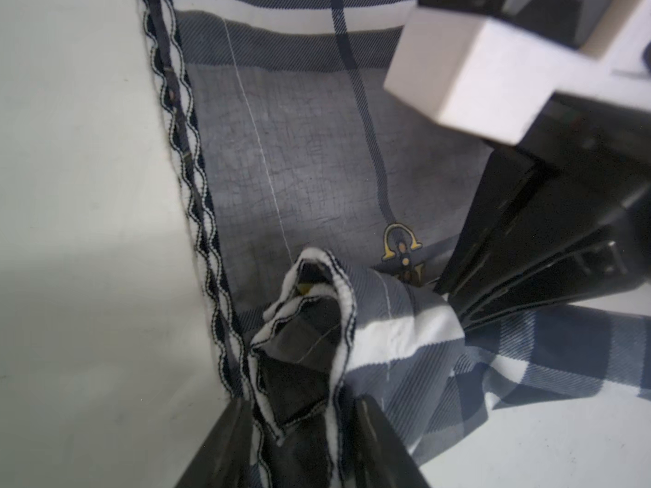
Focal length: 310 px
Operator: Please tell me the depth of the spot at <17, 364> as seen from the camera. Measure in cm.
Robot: about 9.3 cm
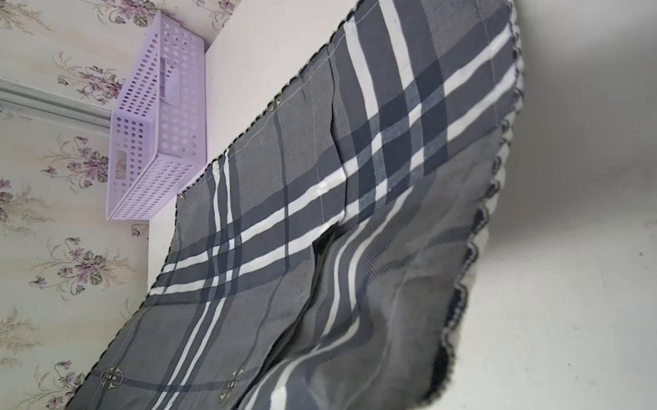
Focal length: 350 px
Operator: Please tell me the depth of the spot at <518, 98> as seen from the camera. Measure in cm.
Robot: about 20.5 cm
